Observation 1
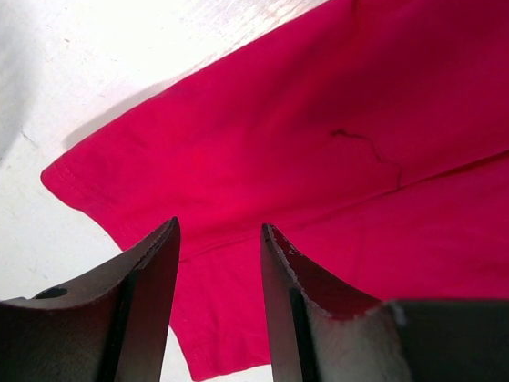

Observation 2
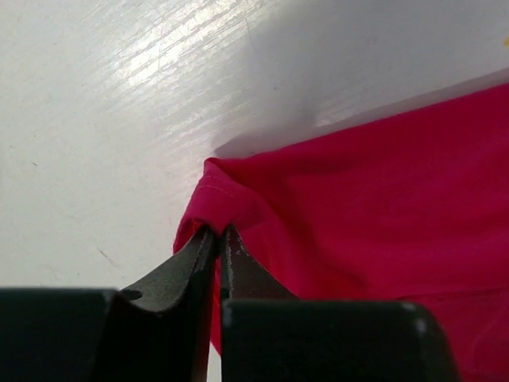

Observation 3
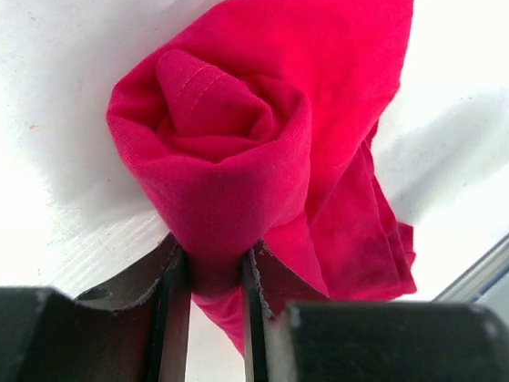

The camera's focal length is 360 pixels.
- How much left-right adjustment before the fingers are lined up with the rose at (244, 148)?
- For the fingers to line up with the rose at (244, 148), the hand should shift 1.0 cm right.
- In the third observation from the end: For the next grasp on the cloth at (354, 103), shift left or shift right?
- The lateral correction needed for the cloth at (354, 103) is to the right.
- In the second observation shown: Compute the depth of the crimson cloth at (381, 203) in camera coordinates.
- In camera coordinates, the crimson cloth at (381, 203) has a depth of 16.4 cm.
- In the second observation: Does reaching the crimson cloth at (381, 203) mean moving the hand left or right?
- To bring the tool in line with the crimson cloth at (381, 203), nudge it right.
